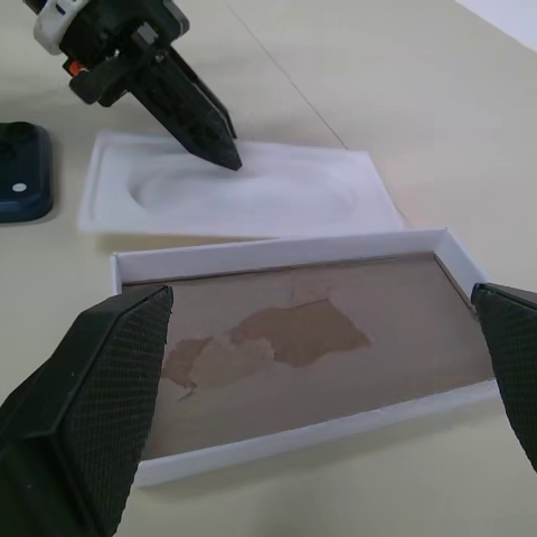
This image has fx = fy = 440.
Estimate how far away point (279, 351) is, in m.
0.193
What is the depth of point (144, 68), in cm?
23.9
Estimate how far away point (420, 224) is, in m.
0.273
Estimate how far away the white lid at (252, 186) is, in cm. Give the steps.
Physical span: about 18.4 cm
Opposite edges: (86, 182), (385, 190)
Span in the image = sqrt((385 - 86)^2 + (190 - 182)^2) = 299 px
Depth = focal length * physical span / span in the image = 440 * 18.4 / 299 = 27.1 cm
